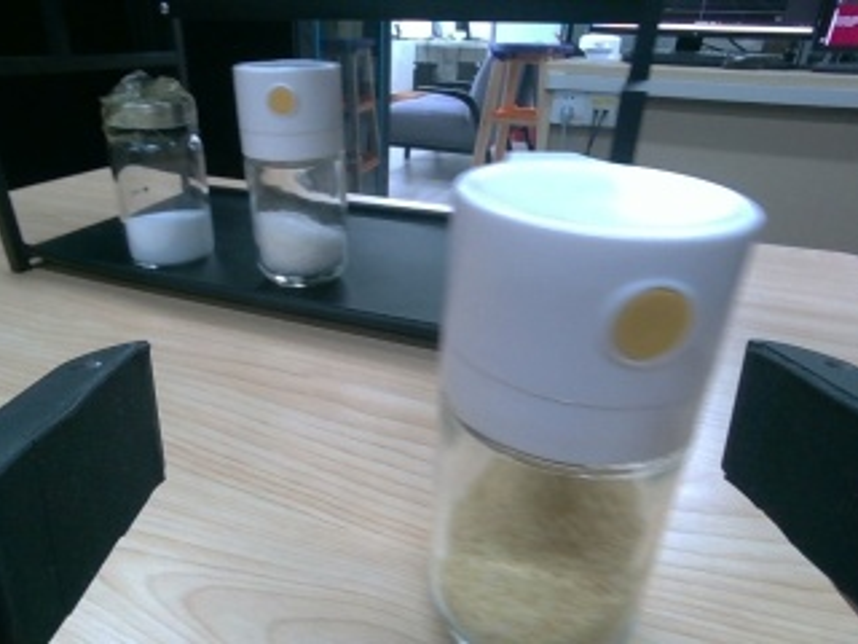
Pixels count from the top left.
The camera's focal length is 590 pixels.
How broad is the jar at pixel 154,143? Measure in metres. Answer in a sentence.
For the jar at pixel 154,143, the width is 0.057 m.

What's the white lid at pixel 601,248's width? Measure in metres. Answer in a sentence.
The white lid at pixel 601,248 measures 0.052 m across.

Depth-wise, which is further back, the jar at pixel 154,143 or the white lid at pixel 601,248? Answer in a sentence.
Of the jar at pixel 154,143 and the white lid at pixel 601,248, the one sitting further away is the jar.

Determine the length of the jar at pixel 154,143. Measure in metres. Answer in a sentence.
Measured end to end, the jar at pixel 154,143 is approximately 0.121 m.

